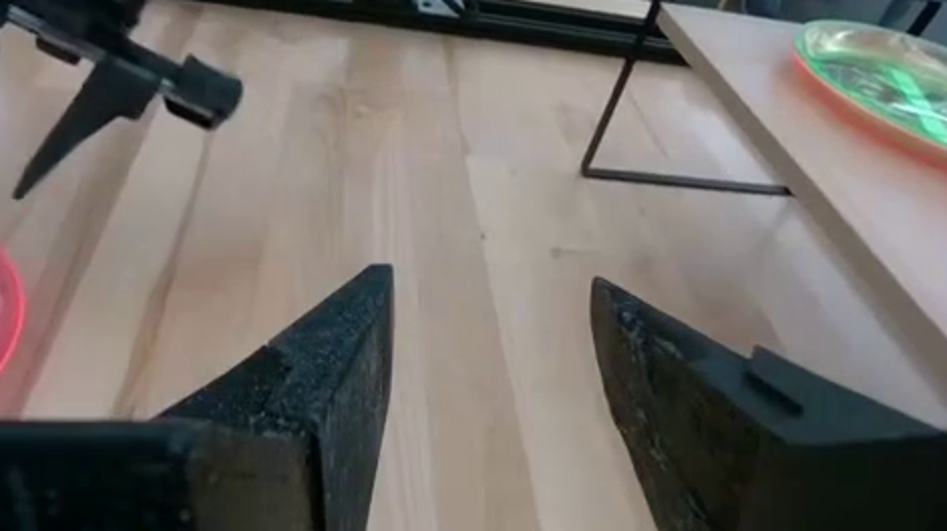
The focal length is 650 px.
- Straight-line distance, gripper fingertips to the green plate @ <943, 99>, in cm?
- The Euclidean distance from the gripper fingertips to the green plate @ <943, 99> is 38 centimetres.
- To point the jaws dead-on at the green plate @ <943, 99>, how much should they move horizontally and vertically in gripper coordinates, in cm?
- The in-plane displacement from the gripper axis to the green plate @ <943, 99> amounts to 28 centimetres to the right and 3 centimetres down.
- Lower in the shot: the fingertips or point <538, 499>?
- Point <538, 499> is lower in the shot.
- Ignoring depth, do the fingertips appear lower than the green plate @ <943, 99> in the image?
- Yes.
